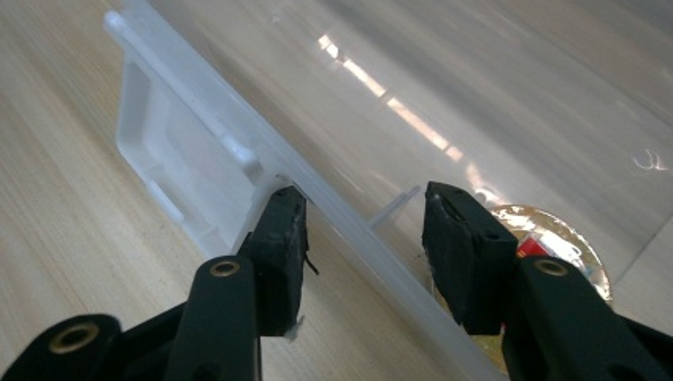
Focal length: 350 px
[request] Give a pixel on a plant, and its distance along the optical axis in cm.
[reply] No plant in this image.
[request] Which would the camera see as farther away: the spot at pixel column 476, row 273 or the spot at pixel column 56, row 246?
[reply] The spot at pixel column 56, row 246.
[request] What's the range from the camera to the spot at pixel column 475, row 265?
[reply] Approx. 7.2 cm.
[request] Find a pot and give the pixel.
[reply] Not in view.
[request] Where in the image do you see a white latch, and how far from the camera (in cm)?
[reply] column 170, row 150, 11.9 cm
